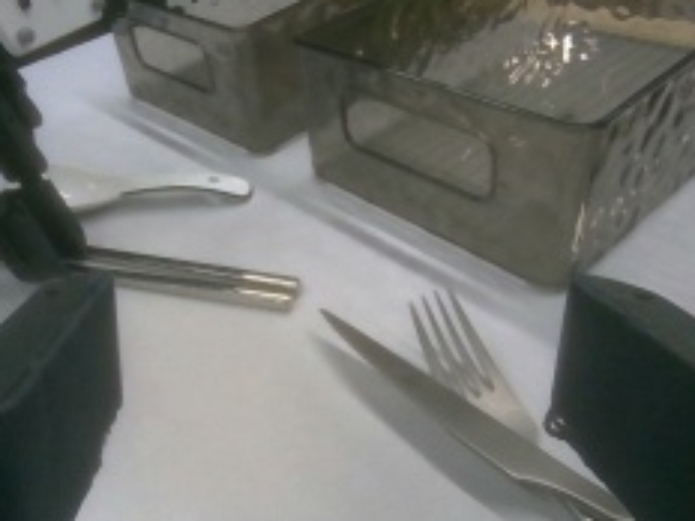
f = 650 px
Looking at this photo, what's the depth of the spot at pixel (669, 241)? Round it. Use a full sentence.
The camera sees the spot at pixel (669, 241) at a depth of 30 cm.
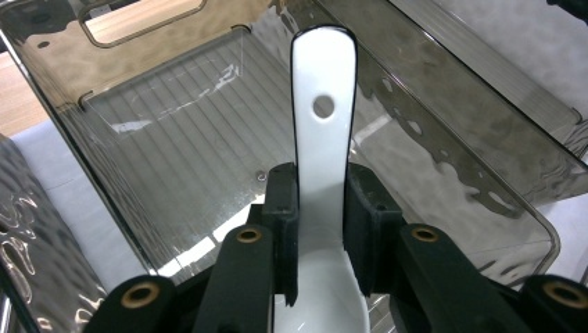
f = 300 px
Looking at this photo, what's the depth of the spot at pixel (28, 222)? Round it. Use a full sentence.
The camera sees the spot at pixel (28, 222) at a depth of 15 cm.
